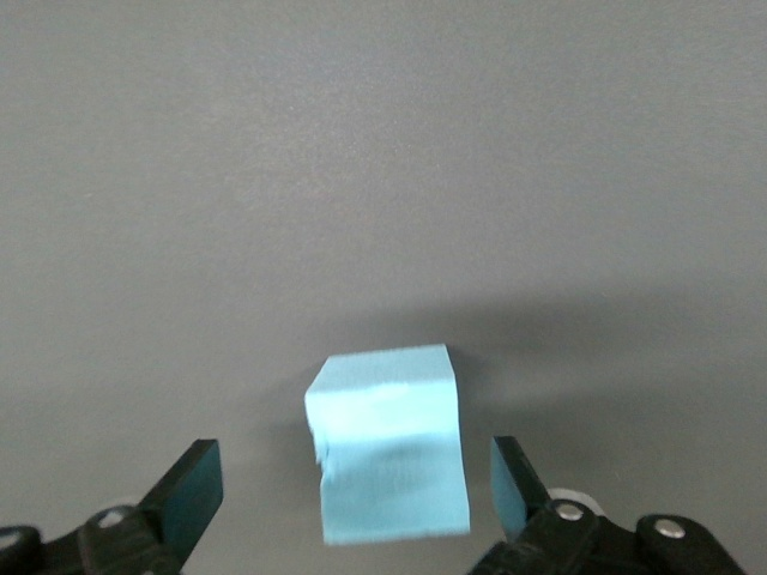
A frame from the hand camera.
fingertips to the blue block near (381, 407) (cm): 2
